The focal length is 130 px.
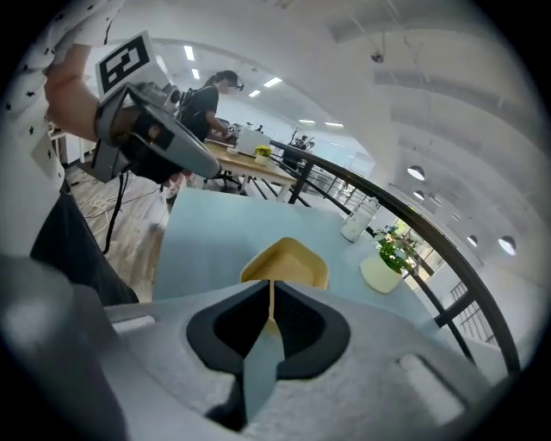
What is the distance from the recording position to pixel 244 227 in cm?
31.4

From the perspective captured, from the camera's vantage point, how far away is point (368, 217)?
434 millimetres

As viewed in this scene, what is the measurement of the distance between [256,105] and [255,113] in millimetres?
301

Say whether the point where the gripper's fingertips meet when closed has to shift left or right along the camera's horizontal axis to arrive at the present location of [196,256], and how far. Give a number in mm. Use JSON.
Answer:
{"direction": "left", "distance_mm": 125}

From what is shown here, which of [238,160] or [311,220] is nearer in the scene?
[311,220]

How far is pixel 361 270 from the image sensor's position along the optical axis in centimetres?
34.1

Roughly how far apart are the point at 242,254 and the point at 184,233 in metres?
0.12

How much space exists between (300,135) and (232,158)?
5.02 m

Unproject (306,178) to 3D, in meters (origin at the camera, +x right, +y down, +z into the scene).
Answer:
(0.307, -0.341, 1.177)

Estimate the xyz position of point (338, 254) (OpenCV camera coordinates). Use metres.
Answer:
(0.204, 0.125, 0.377)

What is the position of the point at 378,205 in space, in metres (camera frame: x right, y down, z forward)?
(0.416, -0.038, 0.437)

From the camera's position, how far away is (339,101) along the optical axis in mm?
2202

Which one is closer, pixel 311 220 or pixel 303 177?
pixel 311 220

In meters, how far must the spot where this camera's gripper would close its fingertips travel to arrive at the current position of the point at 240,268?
0.13

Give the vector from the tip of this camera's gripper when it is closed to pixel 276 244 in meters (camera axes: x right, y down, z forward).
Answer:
(0.012, 0.004, 0.143)

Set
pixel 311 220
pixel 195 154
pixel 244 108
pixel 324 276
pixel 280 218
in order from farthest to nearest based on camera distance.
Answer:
pixel 244 108
pixel 311 220
pixel 280 218
pixel 324 276
pixel 195 154

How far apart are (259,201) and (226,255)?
280 millimetres

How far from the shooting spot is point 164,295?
0.12 metres

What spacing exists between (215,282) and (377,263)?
15.78 inches

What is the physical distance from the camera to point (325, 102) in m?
2.21

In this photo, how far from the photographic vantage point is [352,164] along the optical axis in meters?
4.55

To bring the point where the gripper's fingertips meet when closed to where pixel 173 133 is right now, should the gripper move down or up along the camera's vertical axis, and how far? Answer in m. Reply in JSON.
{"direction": "up", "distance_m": 0.129}

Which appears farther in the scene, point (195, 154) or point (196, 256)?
point (196, 256)

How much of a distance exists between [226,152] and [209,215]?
95.4 cm

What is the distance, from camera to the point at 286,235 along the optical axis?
0.36 m

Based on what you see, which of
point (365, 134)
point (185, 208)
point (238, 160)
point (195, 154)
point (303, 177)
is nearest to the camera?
point (195, 154)

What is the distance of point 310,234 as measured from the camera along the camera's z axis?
1.357ft
